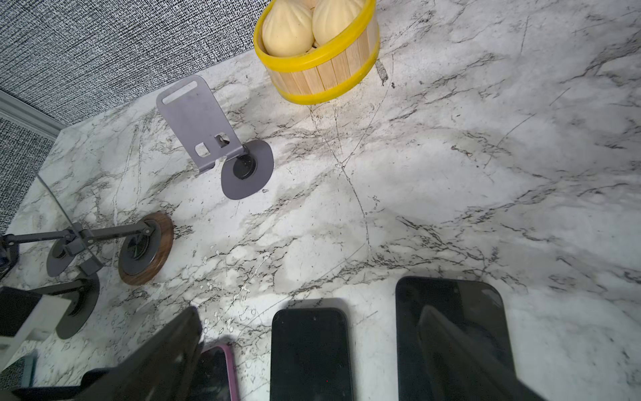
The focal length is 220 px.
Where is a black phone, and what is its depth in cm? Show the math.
Location: (308, 354)
Edges: (270, 354), (350, 354)
Apparent span = 350 - 270 = 80 px
Physical span ≈ 7.2 cm
Depth = focal length × physical span / apparent span = 220 × 7.2 / 80 = 19.8 cm
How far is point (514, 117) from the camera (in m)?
0.21
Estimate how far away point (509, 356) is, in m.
0.15
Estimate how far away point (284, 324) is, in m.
0.21
